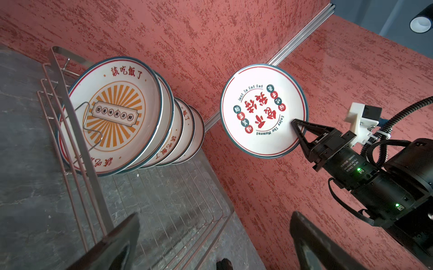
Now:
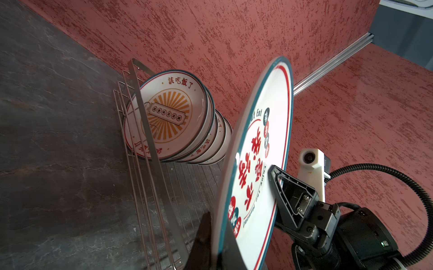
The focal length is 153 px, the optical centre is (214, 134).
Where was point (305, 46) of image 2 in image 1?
[271, 20]
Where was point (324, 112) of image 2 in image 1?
hidden
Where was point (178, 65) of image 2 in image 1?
[130, 52]
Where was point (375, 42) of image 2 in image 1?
[336, 13]
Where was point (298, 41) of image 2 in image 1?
[264, 15]
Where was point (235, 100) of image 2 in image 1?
[206, 86]
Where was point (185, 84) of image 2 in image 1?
[132, 73]
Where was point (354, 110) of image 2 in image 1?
[322, 84]
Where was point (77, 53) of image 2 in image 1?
out of view
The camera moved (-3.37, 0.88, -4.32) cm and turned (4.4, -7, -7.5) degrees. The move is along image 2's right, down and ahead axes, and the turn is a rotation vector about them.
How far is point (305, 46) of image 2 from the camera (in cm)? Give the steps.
Match in image 1: (271, 20)
Lens distortion: small, but non-square pixels can throw off triangulation
Estimated depth: about 67.0 cm
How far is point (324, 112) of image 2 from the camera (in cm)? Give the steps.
Match in image 1: hidden, so can't triangulate
Estimated depth: about 76.3 cm
